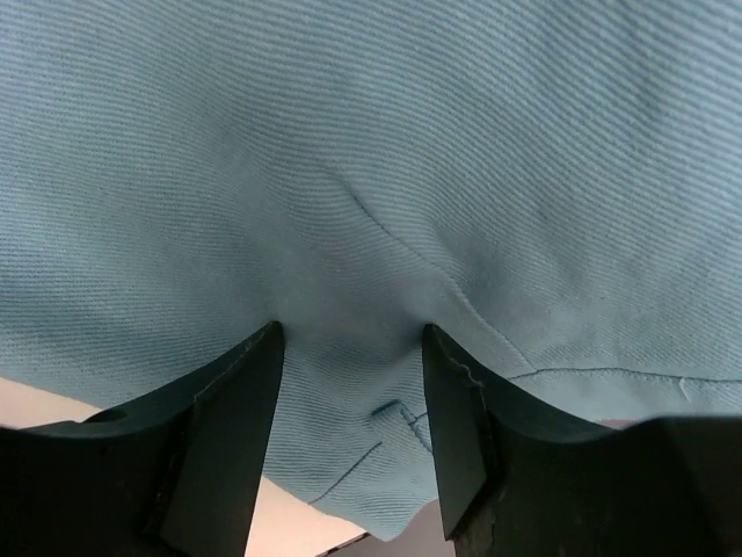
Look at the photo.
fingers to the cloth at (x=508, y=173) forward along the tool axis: 0.6 inches.
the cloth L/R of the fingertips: Right.
